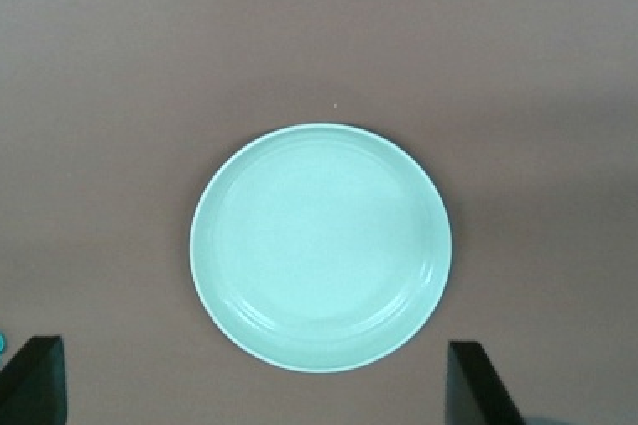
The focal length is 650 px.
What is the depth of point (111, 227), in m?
0.515
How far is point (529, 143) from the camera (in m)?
0.499
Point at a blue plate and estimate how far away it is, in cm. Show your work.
Pixel: (321, 242)
Opposite edges: (190, 248), (450, 248)
Apparent span = 450 − 190 = 260 px
Real span ≈ 19.7 cm
Depth = focal length × real span / apparent span = 650 × 19.7 / 260 = 49.2 cm
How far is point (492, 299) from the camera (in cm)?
51.9
